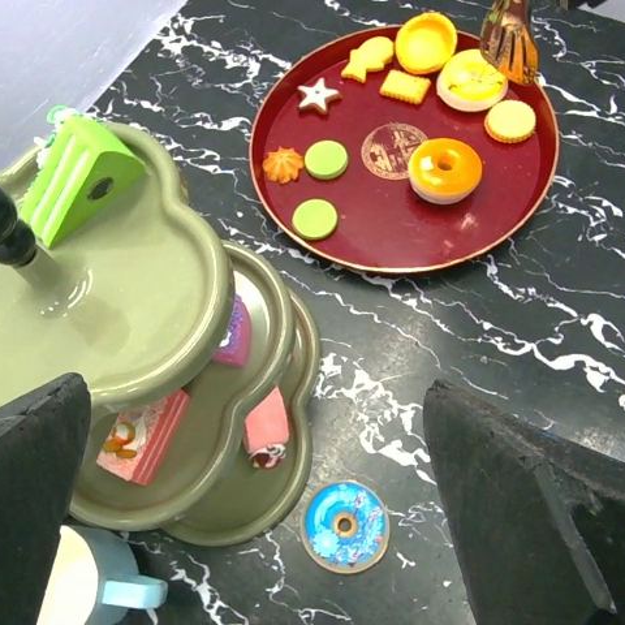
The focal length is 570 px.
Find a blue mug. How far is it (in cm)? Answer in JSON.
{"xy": [99, 586], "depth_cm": 37.4}
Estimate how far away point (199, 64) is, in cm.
68.3
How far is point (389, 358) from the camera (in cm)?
51.1
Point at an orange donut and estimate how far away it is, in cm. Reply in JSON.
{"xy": [444, 163], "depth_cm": 54.0}
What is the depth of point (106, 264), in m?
0.308
